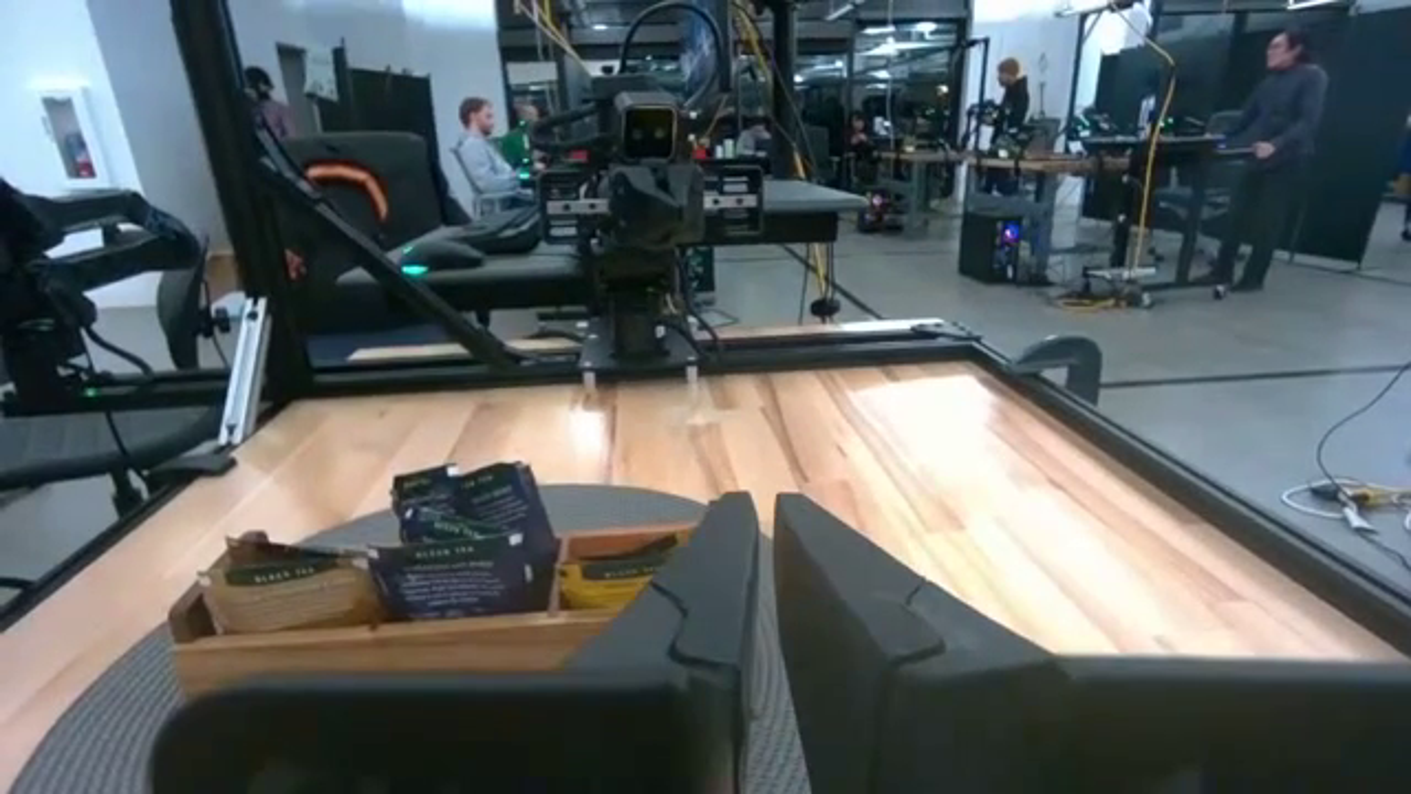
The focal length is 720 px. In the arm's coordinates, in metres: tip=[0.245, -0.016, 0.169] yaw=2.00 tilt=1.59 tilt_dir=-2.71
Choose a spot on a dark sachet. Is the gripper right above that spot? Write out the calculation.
Dark sachet: pixel (457, 576)
Where the gripper would land: below the picture
Gap right in the picture ≈ -0.121 m
Gap up in the picture ≈ 0.173 m
Picture right, in the arm's axes = (cos(yaw), sin(yaw)) = (cos(2.00), sin(2.00)) = (-0.416, 0.909)
Picture up, in the arm's axes = (-sin(yaw), cos(yaw)) = (-0.909, -0.416)
Move = gap right × picture right + gap up × picture up = -0.121 × (-0.416, 0.909) + 0.173 × (-0.909, -0.416) = (-0.107, -0.182) m
Target = tip + move = (0.245, -0.016) + (-0.107, -0.182) = (0.138, -0.198) m
Length of the move = √((-0.107)² + (-0.182)²) = 0.211 m
Lined up (within 0.02 m)? 0.211 ≥ 0.02, so no
